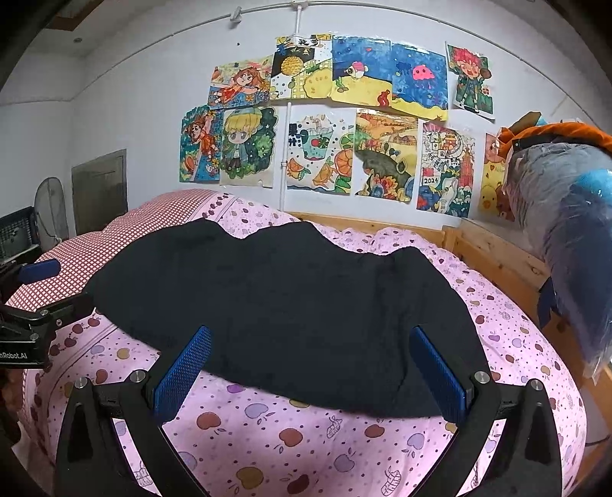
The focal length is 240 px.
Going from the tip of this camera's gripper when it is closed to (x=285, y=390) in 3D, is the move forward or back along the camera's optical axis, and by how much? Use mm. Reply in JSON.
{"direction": "forward", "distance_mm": 55}

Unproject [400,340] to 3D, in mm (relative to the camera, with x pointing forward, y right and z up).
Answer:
(212, 92, -82)

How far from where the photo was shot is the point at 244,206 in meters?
0.687

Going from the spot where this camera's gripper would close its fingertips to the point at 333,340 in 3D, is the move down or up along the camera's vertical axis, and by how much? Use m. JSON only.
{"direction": "down", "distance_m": 0.039}

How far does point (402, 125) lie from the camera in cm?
77.2

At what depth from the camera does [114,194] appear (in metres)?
1.094

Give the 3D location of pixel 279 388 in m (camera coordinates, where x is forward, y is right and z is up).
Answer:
(0.184, -0.025, -0.114)

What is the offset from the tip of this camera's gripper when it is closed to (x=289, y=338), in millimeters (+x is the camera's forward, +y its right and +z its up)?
(76, -18, -36)

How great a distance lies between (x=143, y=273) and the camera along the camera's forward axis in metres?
0.250

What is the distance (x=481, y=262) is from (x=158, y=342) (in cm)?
81.7

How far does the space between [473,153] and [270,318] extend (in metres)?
1.033

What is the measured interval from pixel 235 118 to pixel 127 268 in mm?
870

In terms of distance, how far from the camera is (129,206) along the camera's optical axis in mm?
1109

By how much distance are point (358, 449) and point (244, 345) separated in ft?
0.455

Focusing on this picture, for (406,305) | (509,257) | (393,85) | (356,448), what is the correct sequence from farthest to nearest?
(393,85) → (509,257) → (406,305) → (356,448)

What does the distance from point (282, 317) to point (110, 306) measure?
0.749 ft

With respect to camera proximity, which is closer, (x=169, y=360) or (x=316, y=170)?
(x=169, y=360)

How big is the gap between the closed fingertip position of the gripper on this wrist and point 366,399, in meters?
0.106

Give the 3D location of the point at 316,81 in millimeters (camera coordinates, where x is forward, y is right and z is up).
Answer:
(749, 33, 703)

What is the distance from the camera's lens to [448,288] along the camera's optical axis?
0.281 metres

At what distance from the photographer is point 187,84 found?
0.819 m

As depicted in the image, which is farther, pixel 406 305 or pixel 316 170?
pixel 316 170

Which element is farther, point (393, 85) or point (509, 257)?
point (393, 85)

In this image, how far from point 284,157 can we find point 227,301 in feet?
2.641

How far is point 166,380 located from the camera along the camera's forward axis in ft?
0.210

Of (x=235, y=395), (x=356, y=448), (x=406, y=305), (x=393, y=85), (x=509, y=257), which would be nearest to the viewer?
(x=356, y=448)

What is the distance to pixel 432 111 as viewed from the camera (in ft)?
2.353
